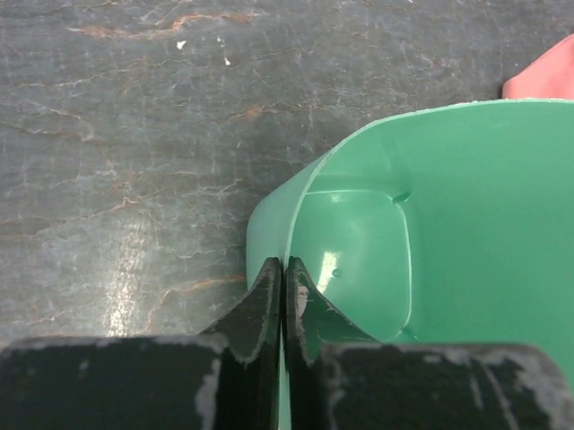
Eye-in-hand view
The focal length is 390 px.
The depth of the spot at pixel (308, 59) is forty-one centimetres.
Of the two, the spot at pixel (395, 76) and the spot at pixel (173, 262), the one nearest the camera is the spot at pixel (173, 262).
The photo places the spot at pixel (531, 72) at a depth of forty-eight centimetres.
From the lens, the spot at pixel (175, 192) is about thirty-seven centimetres away.
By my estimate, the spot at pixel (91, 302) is thirty-five centimetres from the camera.
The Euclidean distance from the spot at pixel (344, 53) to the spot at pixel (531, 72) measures twenty-five centimetres.
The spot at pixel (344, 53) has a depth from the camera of forty-two centimetres.
